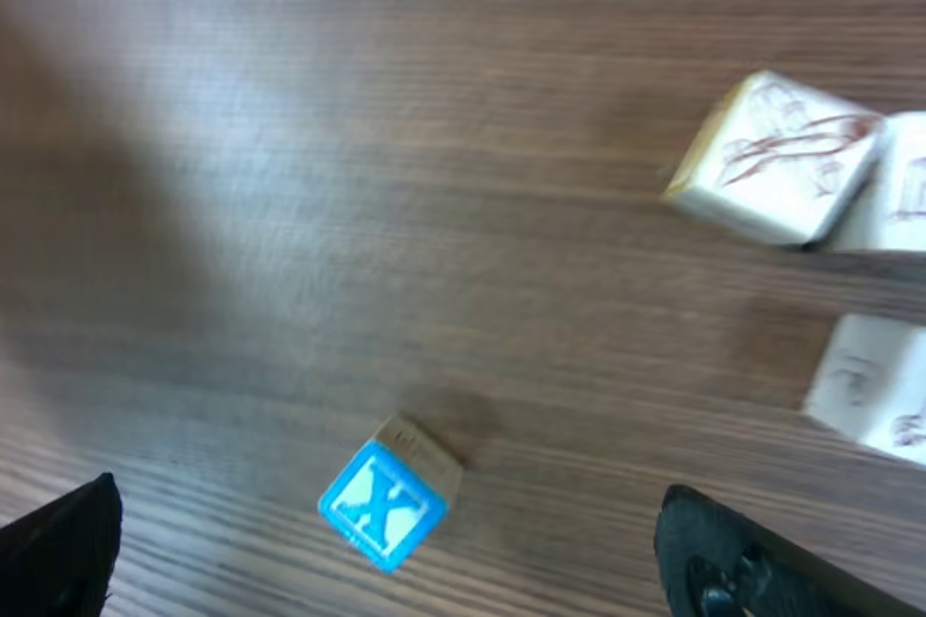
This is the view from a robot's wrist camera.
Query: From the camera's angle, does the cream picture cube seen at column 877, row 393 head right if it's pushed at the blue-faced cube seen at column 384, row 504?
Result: no
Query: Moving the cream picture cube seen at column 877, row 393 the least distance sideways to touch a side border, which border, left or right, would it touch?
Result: right
